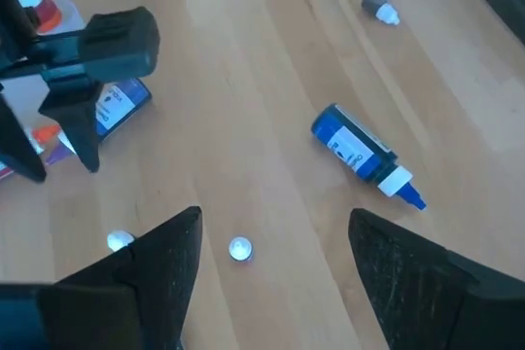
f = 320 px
Right or left: which way to slide the gripper toward the blue bottle at (363, 155)?
right
Tell me how much farther the gripper must advance to line up with the blue bottle at (363, 155). I need it in millimetres. Roughly is fine.
166 millimeters
